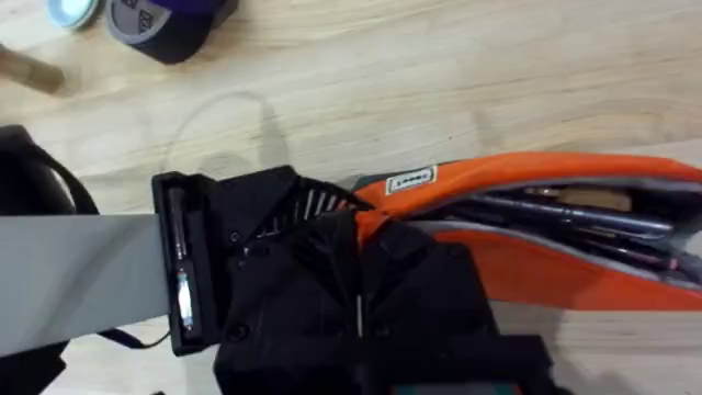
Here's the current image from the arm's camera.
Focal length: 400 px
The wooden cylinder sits 47cm from the camera.
